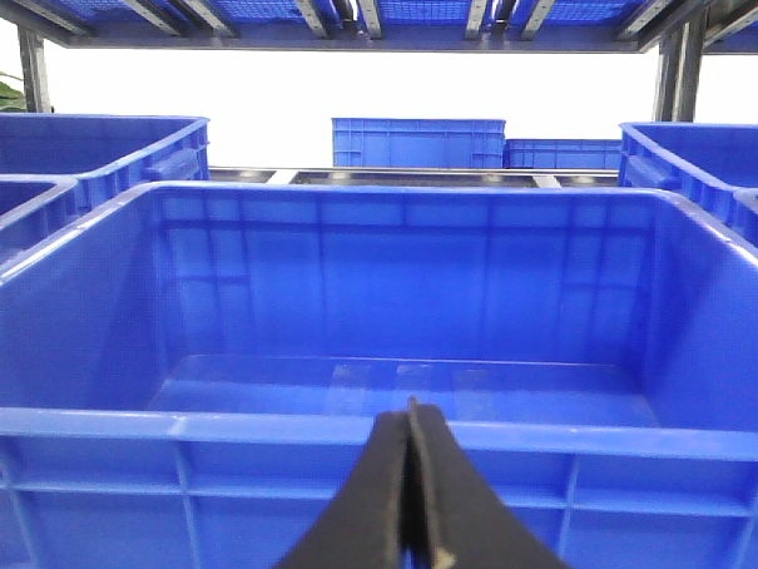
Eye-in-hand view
Prompt: For this image, determine the depth of the empty blue box at x=401, y=428. Measure in metres. Digits only.
Response: 0.103

Prompt: what's the side-to-side gap from the fingers to the empty blue box at x=401, y=428
Measure in metres.
Response: left: 0.002

